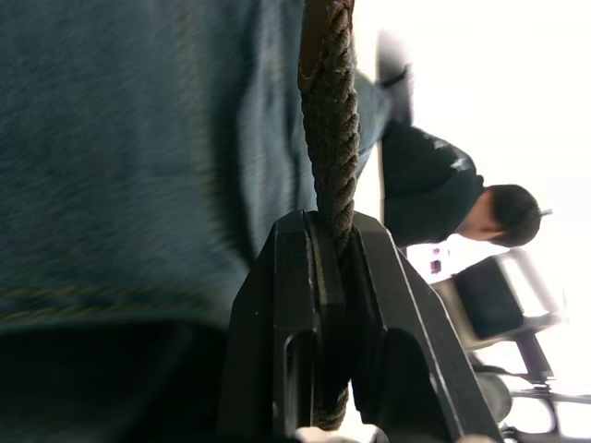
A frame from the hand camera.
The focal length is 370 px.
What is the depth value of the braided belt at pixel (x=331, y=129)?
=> 0.070m from the camera.
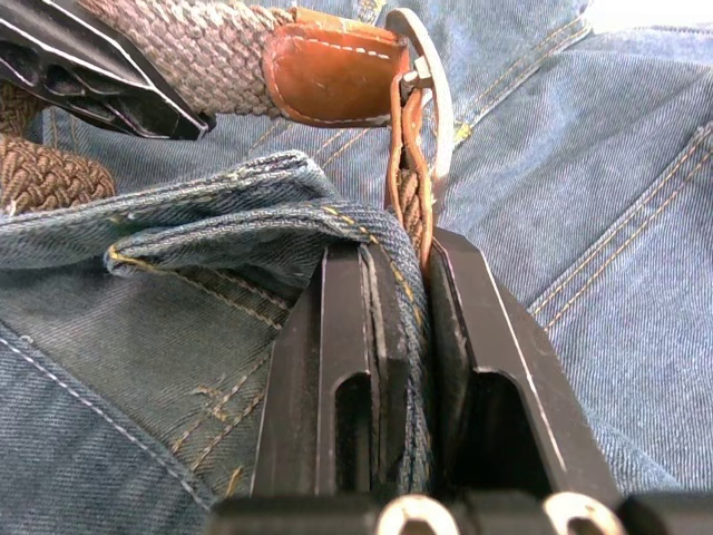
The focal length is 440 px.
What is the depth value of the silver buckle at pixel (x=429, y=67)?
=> 0.087m from the camera.
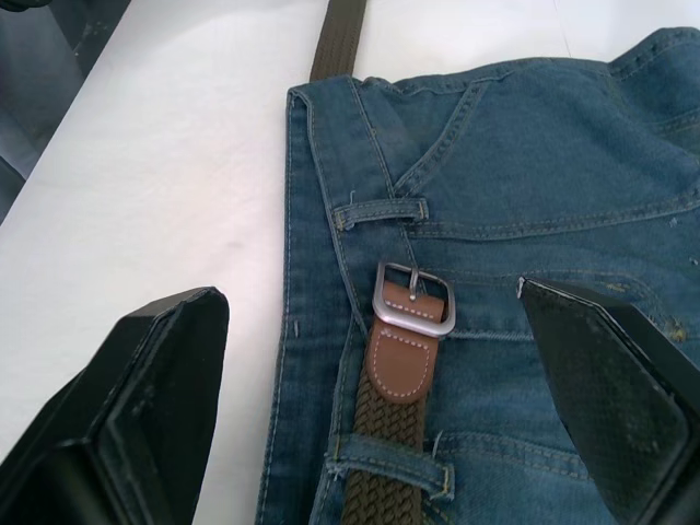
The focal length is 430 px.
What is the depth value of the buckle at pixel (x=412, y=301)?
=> 0.195m from the camera.
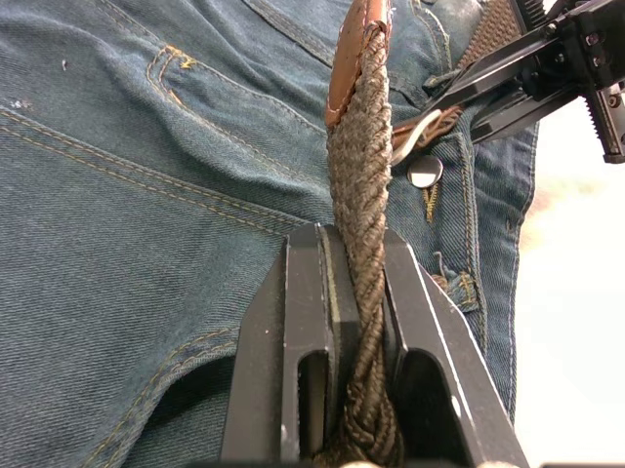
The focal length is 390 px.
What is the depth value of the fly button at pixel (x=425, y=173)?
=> 0.202m from the camera.
